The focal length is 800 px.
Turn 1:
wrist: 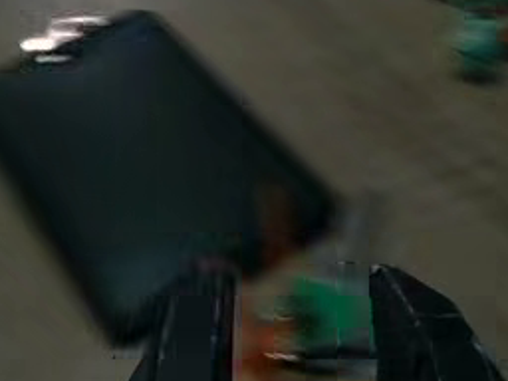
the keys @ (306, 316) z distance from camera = 18 centimeters
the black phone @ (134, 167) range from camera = 21 centimeters
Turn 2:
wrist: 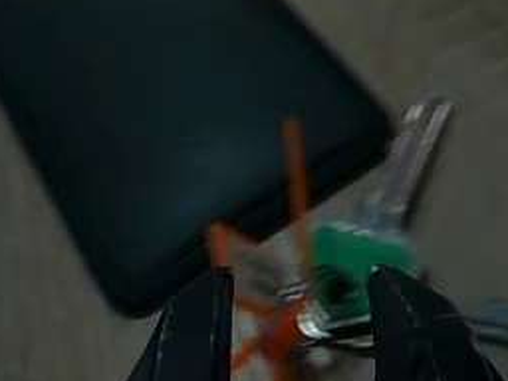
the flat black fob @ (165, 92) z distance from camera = 17 centimeters
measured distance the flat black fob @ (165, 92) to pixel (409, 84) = 5 centimeters
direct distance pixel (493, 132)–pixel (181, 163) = 6 centimeters
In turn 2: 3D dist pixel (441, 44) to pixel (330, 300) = 6 centimeters
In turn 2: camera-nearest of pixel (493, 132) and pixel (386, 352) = Pixel (386, 352)
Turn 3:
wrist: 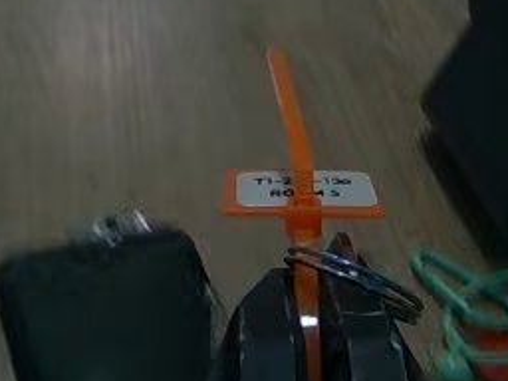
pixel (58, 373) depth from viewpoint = 23 centimeters
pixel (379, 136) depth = 34 centimeters
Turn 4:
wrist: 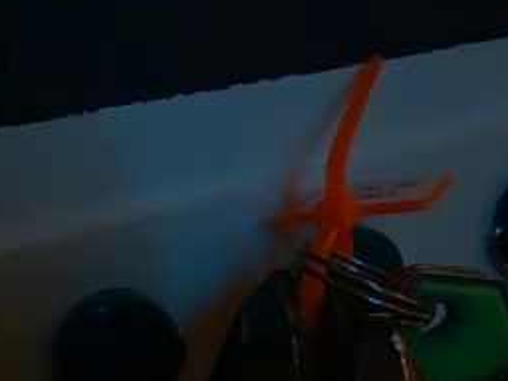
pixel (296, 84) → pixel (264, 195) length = 2 centimeters
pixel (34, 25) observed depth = 12 centimeters
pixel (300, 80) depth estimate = 13 centimeters
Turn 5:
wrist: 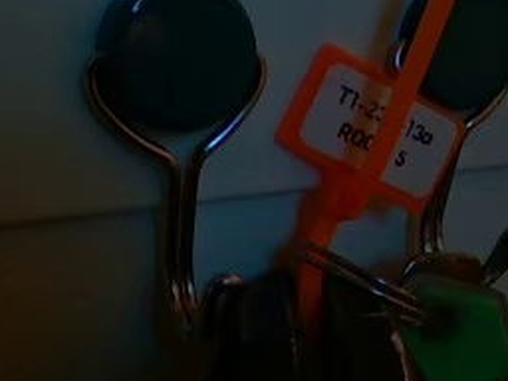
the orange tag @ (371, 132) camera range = 11 centimeters
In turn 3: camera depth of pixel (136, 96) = 33 centimeters
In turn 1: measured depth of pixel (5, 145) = 22 centimeters
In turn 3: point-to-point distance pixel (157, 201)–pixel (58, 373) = 8 centimeters
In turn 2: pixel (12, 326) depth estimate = 16 centimeters
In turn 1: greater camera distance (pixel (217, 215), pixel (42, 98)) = Pixel (42, 98)
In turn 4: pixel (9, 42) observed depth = 12 centimeters
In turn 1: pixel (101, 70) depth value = 24 centimeters
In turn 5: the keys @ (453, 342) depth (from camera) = 11 centimeters
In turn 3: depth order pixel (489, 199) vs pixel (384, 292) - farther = Pixel (489, 199)
